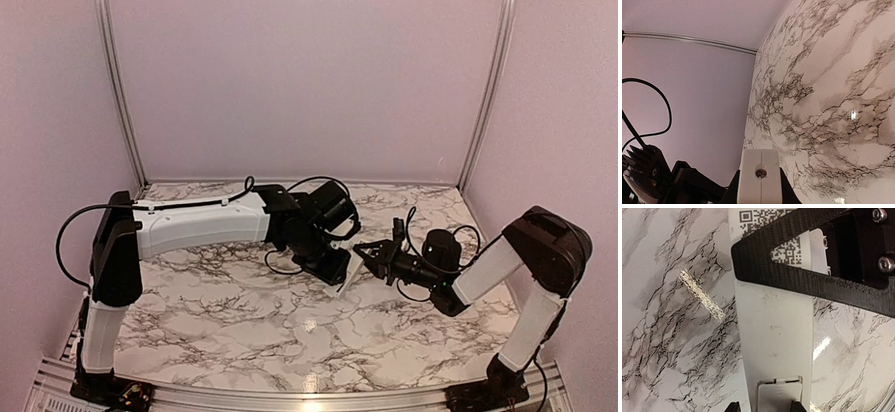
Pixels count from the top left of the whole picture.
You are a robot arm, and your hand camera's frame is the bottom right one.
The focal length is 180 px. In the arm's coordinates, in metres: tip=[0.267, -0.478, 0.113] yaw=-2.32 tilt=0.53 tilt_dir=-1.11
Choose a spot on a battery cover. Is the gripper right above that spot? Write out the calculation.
Battery cover: pixel (778, 406)
Where the gripper would land: (765, 410)
Offset right in the image ≈ 0.007 m
Offset up in the image ≈ 0.003 m
Image right, in the arm's axes = (cos(yaw), sin(yaw)) = (cos(-2.32), sin(-2.32)) = (-0.681, -0.732)
Image up, in the arm's axes = (-sin(yaw), cos(yaw)) = (0.732, -0.681)
Move = offset right · image right + offset up · image up = 0.007 · (-0.681, -0.732) + 0.003 · (0.732, -0.681) = (-0.003, -0.007) m
New position = tip + move = (0.267, -0.478) + (-0.003, -0.007) = (0.264, -0.485) m
Distance to move = √((-0.003)² + (-0.007)²) = 0.008 m
Lined up (within 0.02 m)? 0.008 < 0.02, so yes
